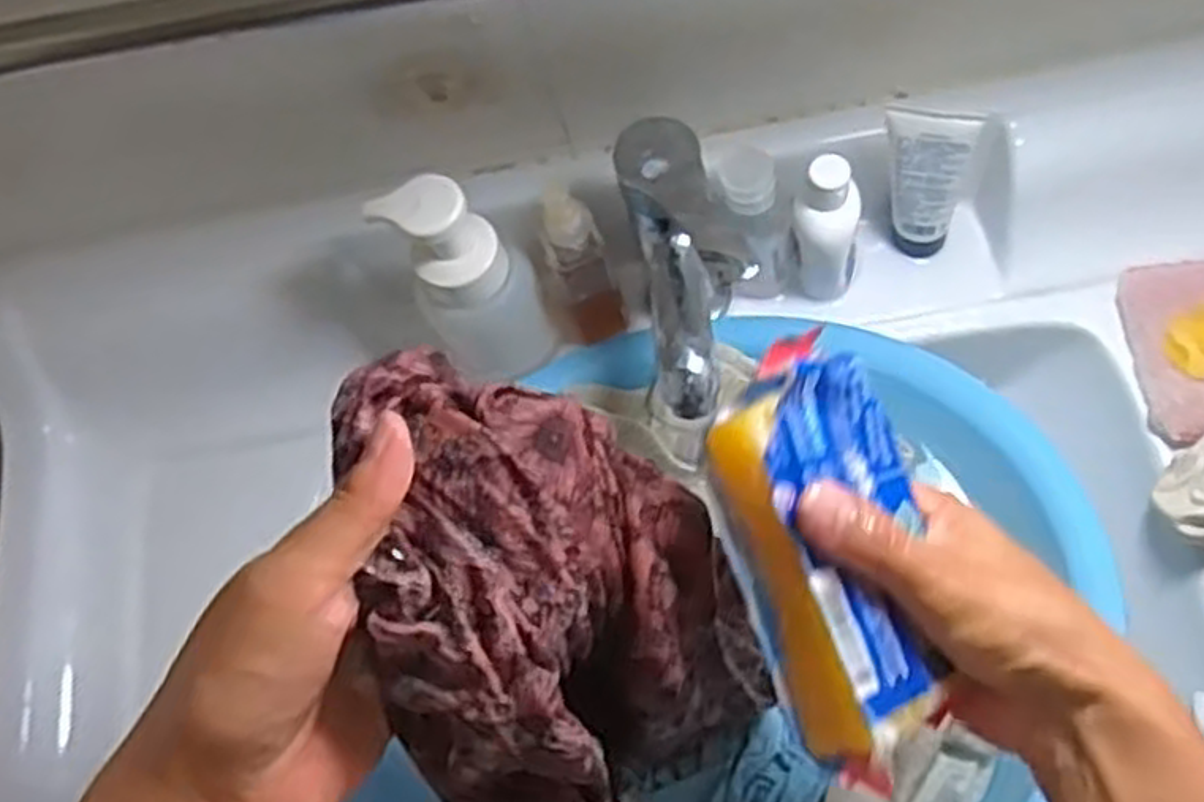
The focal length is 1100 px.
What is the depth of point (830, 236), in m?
0.618
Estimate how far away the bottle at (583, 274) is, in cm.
61.1
